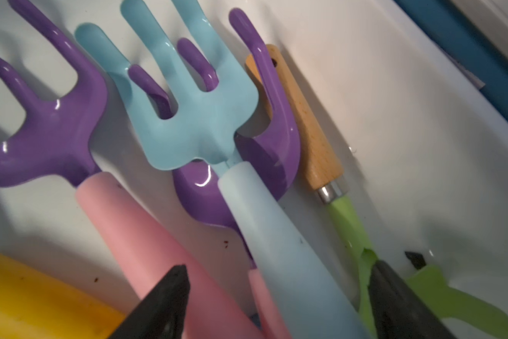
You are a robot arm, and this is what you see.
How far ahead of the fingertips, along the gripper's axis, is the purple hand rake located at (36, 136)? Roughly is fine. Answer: 50 mm
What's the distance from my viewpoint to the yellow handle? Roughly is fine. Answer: 105 mm
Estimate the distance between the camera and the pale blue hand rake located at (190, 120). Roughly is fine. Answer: 131 mm
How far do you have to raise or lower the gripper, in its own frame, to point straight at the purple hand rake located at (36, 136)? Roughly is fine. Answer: up: 35 mm
